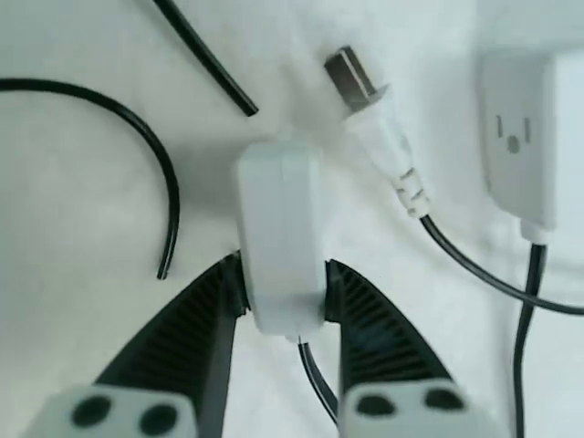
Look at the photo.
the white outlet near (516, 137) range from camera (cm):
11.5
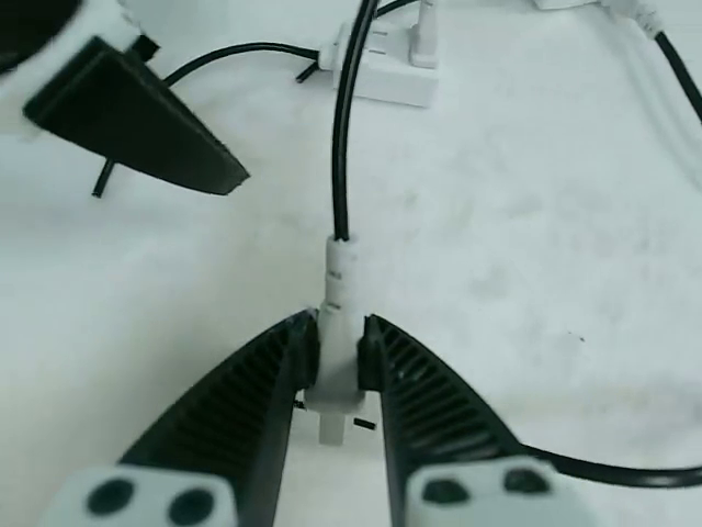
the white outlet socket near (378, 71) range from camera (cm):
19.9
